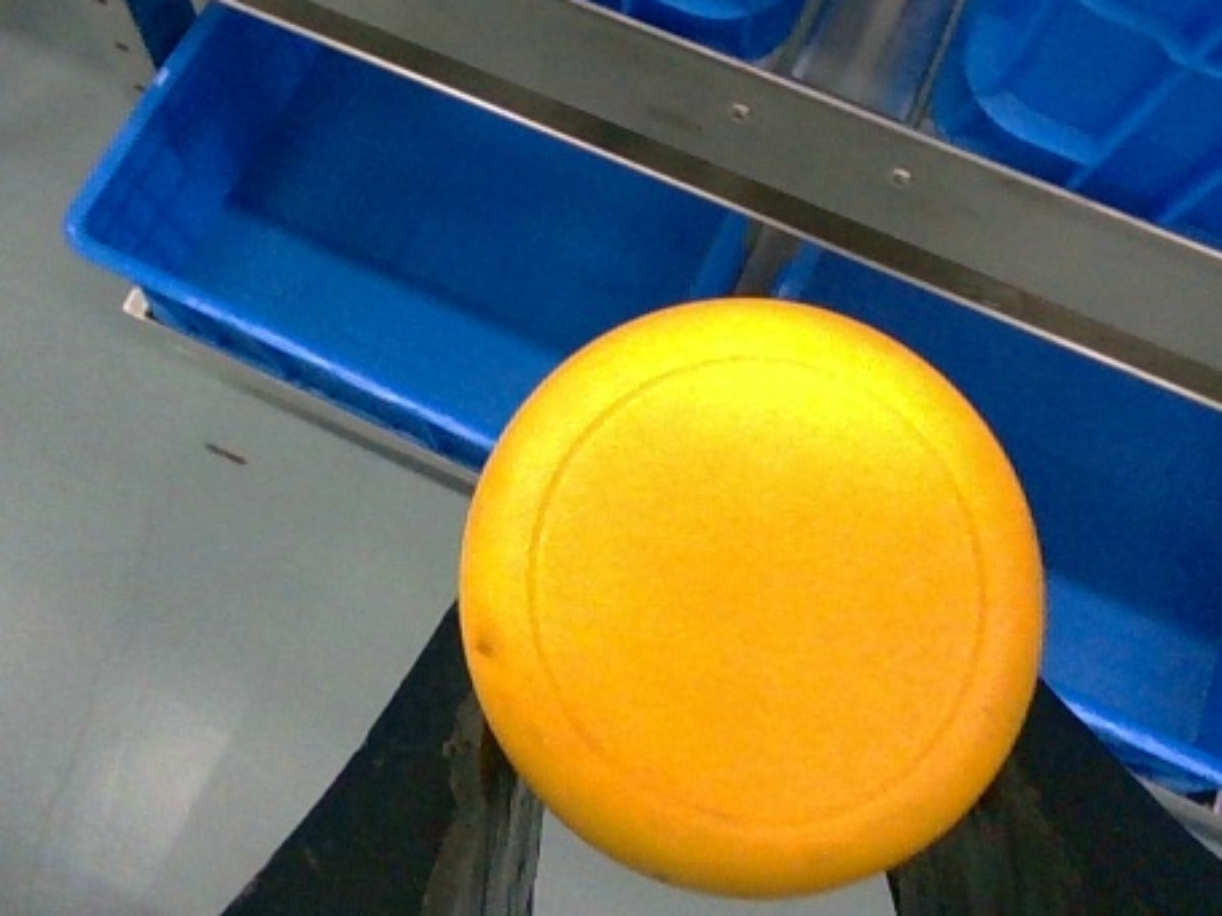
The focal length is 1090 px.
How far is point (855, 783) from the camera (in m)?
0.07
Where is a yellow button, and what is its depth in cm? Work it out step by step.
Pixel: (750, 594)
Opposite edges: (460, 597), (1043, 597)
Size in the image = 1043 - 460 = 583 px
Actual size ≈ 3.7 cm
Distance from the camera = focal length * actual size / size in the image = 1090 * 3.7 / 583 = 6.9 cm
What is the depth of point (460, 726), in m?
0.07
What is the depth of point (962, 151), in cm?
32.4
